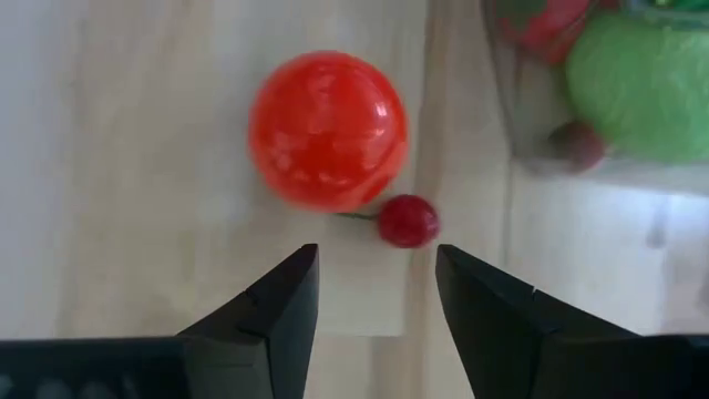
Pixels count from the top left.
### How far above or below the gripper's pointing line does the red ball-shaped fruit at (327, 131) sit in the in-hand camera? Report lengths in centimetres. Answer in JSON. Count down as positive.
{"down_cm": -3.7}

### My fingers need to get to the tiny dark-red berry at (408, 220). Left or right, up or down, forward or back, by how much each? Report lengths in centimetres. Answer in JSON. Count right and down and forward as positive.
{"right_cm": 1.0, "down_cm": 0.0, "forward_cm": 2.9}

### The red ball-shaped fruit at (327, 131) right of the gripper? Answer in JSON.
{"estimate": false}

### Along the direction of approach, how far does the red ball-shaped fruit at (327, 131) lie ahead of the tips? Report lengths in centimetres. Answer in JSON.
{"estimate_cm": 1.0}

